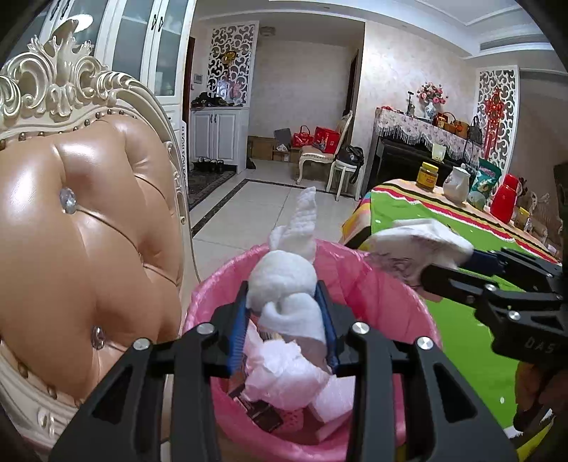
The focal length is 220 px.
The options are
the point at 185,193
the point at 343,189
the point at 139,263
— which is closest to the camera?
the point at 139,263

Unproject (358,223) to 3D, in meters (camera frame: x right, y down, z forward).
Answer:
(0.168, -0.025, 0.470)

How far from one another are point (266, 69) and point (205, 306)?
4316 millimetres

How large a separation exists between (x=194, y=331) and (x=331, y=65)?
13.728ft

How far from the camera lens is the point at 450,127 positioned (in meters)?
1.879

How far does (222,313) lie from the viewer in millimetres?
94

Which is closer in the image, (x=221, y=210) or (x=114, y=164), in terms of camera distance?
(x=114, y=164)

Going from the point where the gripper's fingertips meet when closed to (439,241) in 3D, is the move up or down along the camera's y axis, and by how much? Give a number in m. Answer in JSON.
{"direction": "up", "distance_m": 0.030}

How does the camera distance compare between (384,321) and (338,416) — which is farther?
(384,321)

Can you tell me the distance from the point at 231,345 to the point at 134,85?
1.405 feet

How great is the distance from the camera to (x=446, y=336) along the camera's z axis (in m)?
0.194

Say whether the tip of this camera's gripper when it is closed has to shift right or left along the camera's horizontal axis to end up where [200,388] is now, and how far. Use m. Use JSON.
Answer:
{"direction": "left", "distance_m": 0.024}

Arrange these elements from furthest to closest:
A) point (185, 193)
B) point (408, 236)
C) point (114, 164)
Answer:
point (185, 193), point (114, 164), point (408, 236)

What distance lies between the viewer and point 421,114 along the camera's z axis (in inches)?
82.31

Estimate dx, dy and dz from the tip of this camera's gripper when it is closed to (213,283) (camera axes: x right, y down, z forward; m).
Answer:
(-0.066, 0.012, 0.068)

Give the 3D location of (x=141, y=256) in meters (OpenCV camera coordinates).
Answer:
(-0.184, 0.029, 0.240)

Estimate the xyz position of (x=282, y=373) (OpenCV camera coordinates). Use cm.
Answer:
(-0.1, 12.3, 16.6)

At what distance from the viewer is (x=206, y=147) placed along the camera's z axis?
293.0 cm

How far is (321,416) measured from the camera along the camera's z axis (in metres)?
0.168

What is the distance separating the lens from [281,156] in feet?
12.677

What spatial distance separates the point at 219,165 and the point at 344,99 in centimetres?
239.5

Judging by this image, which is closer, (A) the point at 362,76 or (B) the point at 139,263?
(B) the point at 139,263

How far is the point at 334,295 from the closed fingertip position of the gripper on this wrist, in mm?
163

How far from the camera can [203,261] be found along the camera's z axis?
56.33 inches

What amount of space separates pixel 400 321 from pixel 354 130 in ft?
9.023

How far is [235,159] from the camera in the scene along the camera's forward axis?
9.863 ft

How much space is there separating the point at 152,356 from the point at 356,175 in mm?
2666
